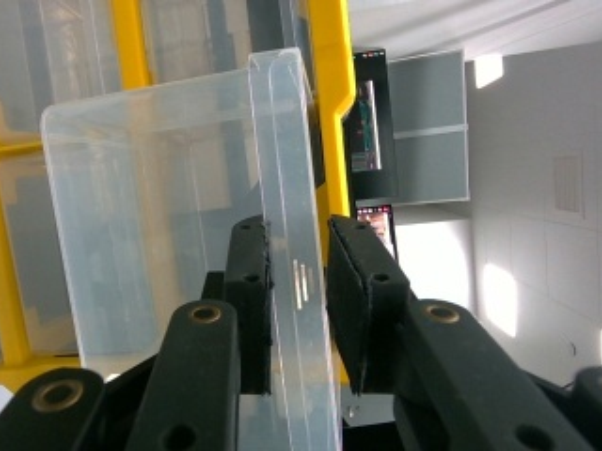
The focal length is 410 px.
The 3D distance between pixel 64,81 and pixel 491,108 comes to 9.2 ft.
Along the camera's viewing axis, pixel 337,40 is 0.6 ft out.
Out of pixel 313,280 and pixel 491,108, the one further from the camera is pixel 491,108.
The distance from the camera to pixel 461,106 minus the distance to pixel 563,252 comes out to -1.3 ft.
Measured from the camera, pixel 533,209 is 8.0 ft away.
